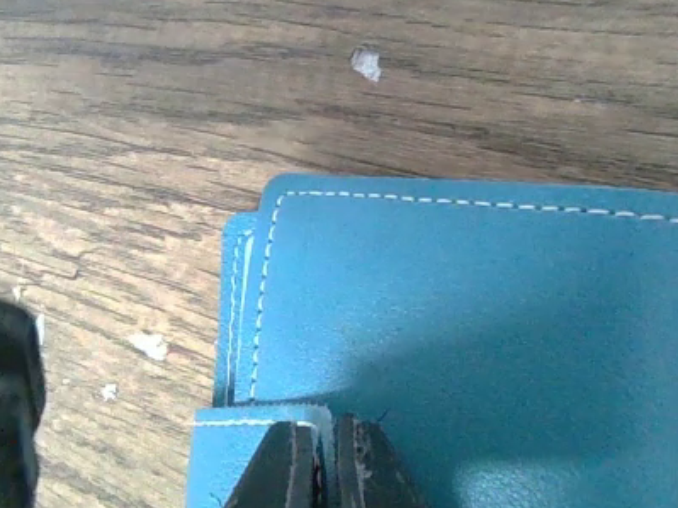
**Question:** How far is the surface at column 9, row 146 from the surface at column 245, row 148? Reply in plain English.
**Answer:** approx 0.078 metres

**Question:** Does the surface at column 549, row 9 or the surface at column 126, row 279 sit farther from the camera? Reply in plain English.
**Answer:** It would be the surface at column 126, row 279.

**Question:** Report the depth value at the surface at column 296, row 79. Reply in plain English.
**Answer:** 0.126 metres.

